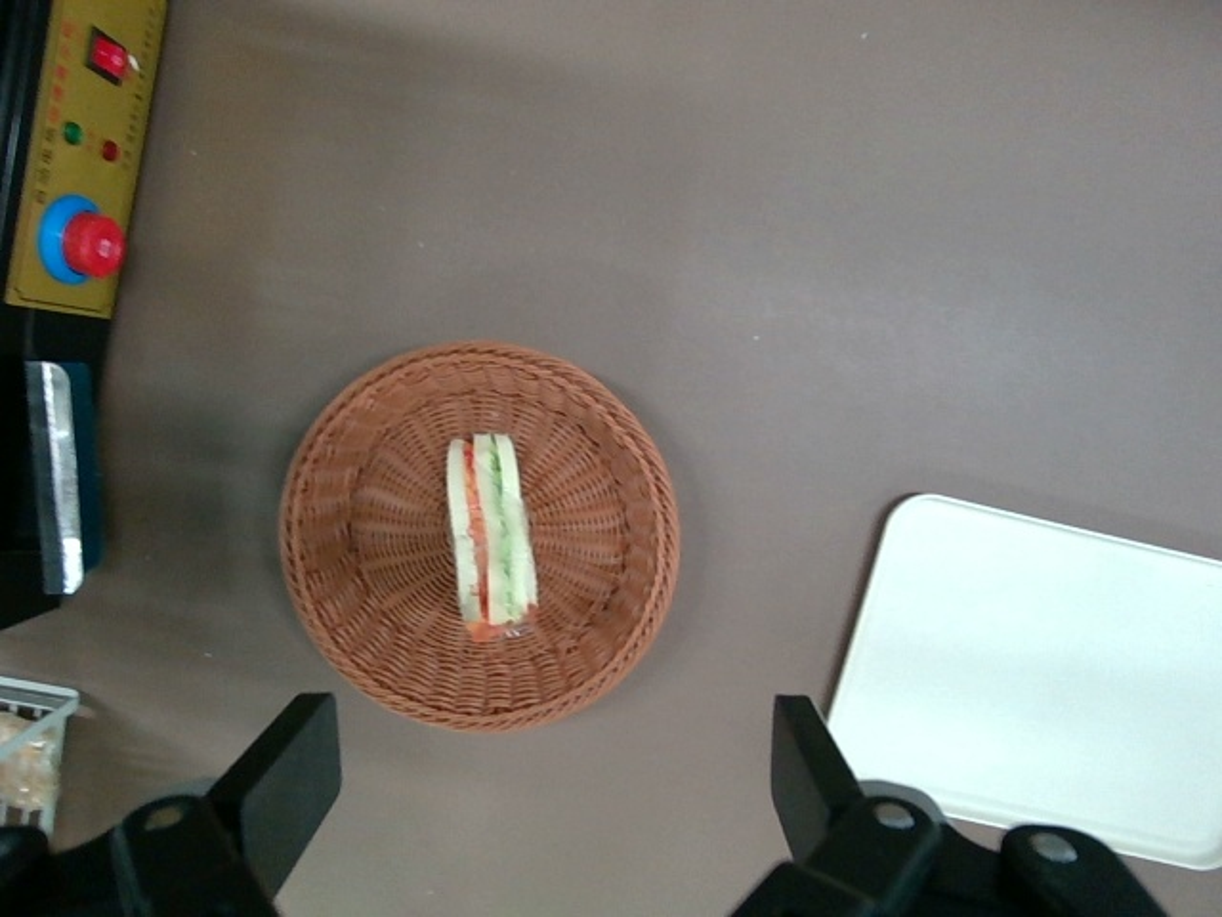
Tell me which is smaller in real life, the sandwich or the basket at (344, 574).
sandwich
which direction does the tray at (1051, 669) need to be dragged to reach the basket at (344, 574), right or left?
left
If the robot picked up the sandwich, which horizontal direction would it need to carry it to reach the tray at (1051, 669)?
right
